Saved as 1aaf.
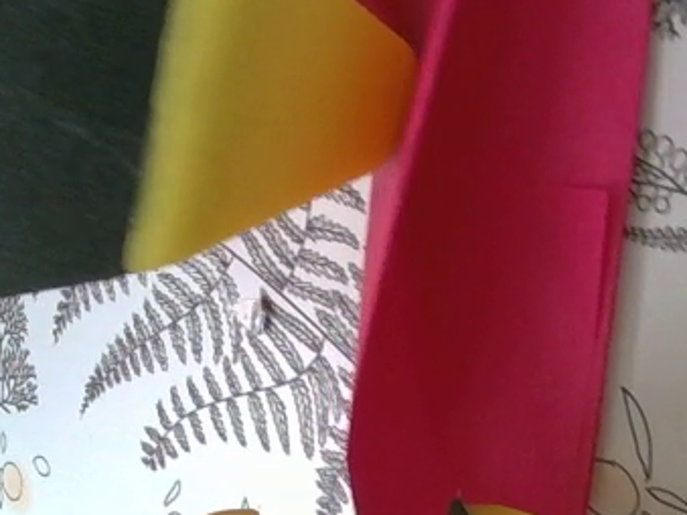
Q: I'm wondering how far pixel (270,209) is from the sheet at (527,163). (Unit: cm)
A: 4.2
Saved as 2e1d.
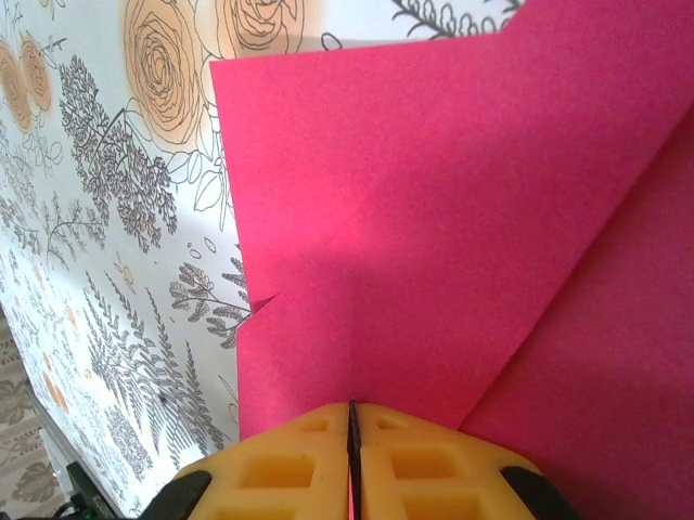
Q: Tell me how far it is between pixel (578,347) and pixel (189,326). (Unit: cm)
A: 11.9
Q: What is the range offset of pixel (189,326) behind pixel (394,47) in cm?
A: 8.1
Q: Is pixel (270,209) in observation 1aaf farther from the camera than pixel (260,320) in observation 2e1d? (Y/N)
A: N.
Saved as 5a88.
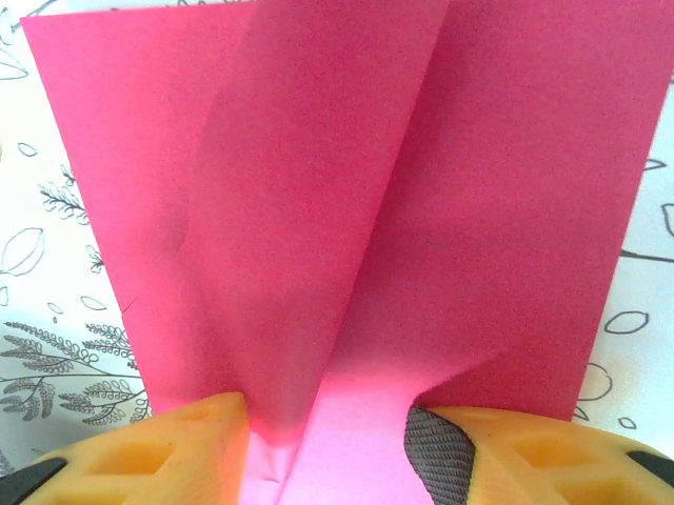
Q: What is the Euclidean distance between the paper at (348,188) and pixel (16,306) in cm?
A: 9.8
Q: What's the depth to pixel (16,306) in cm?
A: 10.6
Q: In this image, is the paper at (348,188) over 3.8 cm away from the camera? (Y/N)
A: Y.
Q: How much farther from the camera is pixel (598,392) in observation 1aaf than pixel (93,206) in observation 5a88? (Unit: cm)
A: 2.2
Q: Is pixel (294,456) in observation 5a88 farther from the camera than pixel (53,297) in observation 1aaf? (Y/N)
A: N.
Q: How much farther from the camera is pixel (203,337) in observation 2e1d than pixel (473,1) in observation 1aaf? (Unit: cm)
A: 2.8
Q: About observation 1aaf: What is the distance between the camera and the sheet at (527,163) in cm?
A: 10.8
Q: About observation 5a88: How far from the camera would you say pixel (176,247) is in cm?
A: 8.2
